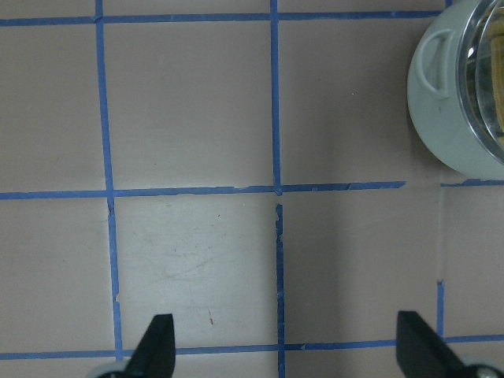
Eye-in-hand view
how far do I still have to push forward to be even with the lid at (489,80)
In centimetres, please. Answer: 23
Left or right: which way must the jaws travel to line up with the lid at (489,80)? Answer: right
